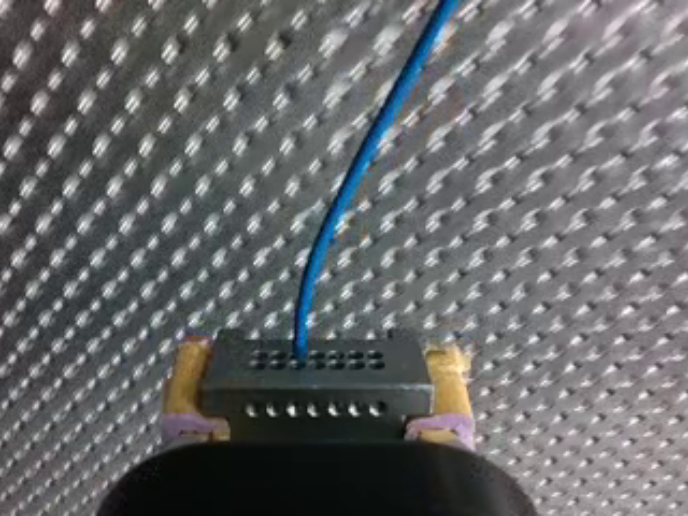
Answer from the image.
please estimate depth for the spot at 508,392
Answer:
That's 34.7 cm.
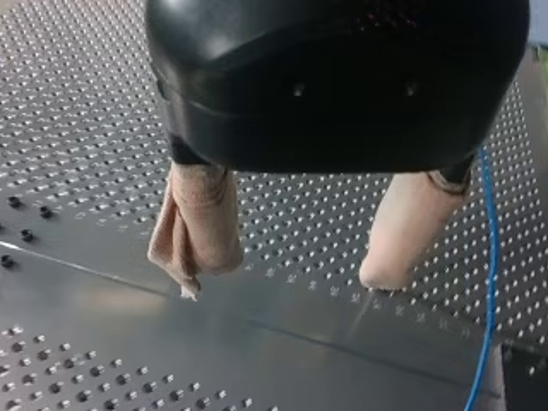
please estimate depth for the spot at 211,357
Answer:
That's 39.9 cm.
